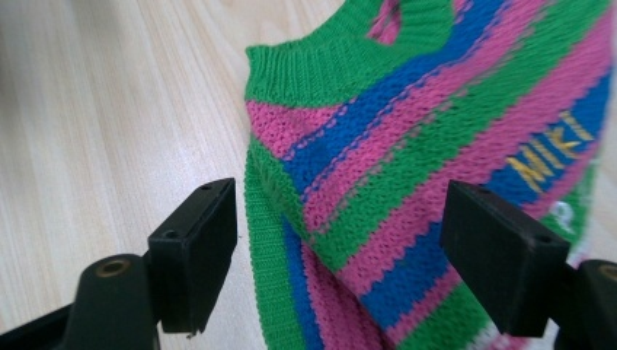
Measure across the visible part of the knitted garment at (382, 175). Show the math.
True size ≈ 13.3 cm
Edge pixels: (246, 175), (591, 175)
Size in pixels = 591 − 246 = 345 px
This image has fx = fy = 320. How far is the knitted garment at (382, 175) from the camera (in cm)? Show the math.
Distance = focal length × true size / size in pixels = 320 × 13.3 / 345 = 12.3 cm
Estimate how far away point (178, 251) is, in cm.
6.3
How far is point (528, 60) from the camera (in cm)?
12.2
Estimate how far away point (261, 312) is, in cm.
13.5
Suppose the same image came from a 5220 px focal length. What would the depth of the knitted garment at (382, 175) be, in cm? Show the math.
Distance = focal length × true size / size in pixels = 5220 × 13.3 / 345 = 201.2 cm
